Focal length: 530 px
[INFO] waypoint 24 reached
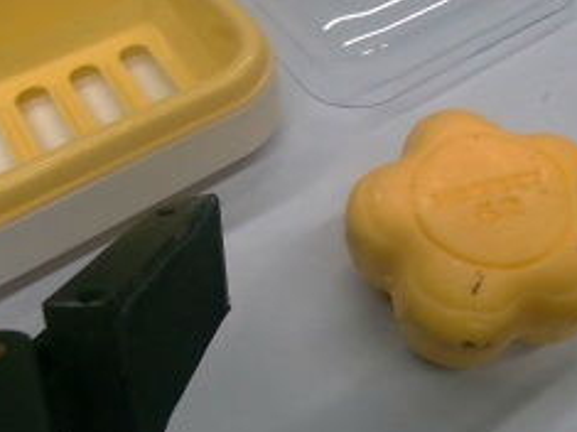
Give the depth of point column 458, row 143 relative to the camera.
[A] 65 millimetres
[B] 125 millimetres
B
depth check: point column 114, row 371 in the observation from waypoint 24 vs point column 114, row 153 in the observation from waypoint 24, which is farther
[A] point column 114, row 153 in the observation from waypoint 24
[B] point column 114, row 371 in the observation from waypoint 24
A
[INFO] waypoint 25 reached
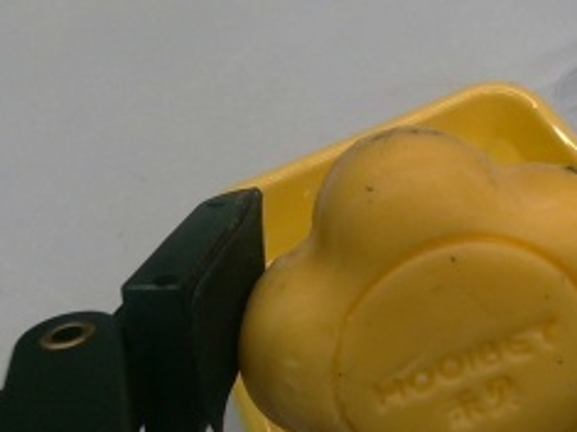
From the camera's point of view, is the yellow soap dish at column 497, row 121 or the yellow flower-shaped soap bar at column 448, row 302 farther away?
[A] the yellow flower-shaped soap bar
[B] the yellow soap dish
B
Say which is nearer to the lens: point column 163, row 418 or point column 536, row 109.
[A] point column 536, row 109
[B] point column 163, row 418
B
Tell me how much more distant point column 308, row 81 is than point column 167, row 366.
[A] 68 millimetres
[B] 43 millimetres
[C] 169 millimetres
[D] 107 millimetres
C
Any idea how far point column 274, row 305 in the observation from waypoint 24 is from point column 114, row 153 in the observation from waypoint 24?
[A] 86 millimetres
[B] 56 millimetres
B
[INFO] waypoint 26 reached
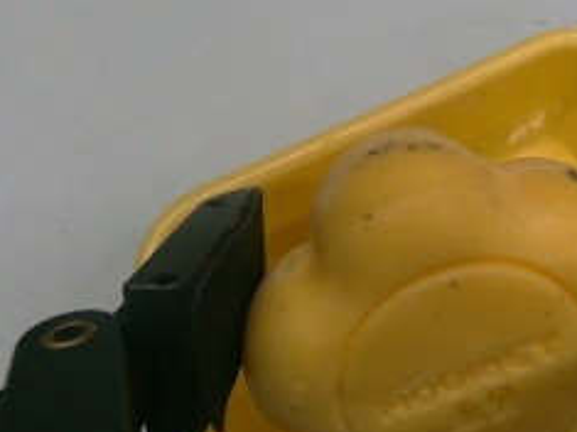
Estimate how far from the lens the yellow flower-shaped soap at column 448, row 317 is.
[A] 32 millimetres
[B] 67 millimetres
B
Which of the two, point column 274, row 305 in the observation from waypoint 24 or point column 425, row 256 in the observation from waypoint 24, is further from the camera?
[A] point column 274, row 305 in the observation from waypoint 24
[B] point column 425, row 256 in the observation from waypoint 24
A
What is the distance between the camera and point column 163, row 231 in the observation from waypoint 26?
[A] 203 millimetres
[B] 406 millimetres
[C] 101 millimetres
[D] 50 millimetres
C
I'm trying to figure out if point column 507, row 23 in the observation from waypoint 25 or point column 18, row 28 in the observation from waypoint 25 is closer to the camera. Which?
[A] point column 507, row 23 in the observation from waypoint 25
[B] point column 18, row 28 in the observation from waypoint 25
A
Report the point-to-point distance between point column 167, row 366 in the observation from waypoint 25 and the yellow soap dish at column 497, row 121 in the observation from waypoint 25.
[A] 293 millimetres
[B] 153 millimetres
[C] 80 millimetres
B
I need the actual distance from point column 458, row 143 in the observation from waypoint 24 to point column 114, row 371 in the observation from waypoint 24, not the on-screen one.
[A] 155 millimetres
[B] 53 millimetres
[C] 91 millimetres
C
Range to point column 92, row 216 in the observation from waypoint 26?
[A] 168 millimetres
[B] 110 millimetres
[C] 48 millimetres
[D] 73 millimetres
A
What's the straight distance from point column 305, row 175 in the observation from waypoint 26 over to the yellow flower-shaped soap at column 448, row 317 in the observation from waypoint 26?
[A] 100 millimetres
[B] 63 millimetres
B
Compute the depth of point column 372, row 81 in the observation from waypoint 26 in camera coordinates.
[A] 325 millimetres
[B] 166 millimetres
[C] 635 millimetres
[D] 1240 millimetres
B
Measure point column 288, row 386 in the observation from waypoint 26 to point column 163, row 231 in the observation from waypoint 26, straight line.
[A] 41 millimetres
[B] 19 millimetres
A
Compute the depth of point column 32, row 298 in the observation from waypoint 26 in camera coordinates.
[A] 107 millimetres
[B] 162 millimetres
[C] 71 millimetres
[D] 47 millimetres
B
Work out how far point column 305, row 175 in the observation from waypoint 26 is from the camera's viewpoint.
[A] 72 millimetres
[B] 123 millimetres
B
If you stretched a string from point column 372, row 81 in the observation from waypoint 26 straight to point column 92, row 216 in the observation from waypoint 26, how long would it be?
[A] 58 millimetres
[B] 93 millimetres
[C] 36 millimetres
B
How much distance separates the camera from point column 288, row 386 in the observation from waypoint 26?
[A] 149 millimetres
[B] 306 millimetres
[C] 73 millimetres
C
